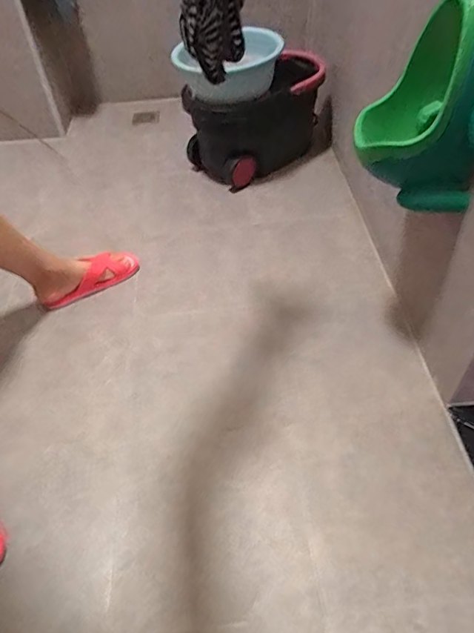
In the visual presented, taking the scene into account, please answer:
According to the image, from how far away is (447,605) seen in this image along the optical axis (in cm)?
65.4

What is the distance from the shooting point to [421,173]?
2.349 feet

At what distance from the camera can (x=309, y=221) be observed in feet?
4.06

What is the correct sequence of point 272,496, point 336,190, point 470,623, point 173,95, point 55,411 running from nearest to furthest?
1. point 470,623
2. point 272,496
3. point 55,411
4. point 336,190
5. point 173,95

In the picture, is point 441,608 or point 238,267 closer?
point 441,608

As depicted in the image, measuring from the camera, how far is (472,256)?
742mm

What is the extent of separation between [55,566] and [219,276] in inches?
26.37

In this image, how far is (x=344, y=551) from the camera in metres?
0.71

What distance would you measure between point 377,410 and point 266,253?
19.27 inches

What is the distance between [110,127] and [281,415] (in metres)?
1.23

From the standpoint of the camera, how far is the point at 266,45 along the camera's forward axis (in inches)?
44.92

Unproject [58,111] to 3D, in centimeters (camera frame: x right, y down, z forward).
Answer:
(-58.2, -66.6, 152.7)

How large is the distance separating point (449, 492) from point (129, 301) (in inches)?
29.09

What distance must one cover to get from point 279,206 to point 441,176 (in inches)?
24.86

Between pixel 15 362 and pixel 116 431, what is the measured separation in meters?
0.31

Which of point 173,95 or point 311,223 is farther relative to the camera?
point 173,95

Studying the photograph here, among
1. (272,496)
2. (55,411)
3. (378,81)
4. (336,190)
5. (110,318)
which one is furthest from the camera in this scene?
(336,190)

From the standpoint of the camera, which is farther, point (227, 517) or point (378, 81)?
point (378, 81)

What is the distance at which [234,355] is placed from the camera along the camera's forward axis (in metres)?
0.97

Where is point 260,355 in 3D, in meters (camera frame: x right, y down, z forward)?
(0.048, 0.080, 0.961)

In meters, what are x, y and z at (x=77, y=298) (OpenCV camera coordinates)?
(-0.366, -0.042, 1.077)

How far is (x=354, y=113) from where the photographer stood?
1.33 meters

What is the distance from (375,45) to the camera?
114.0cm
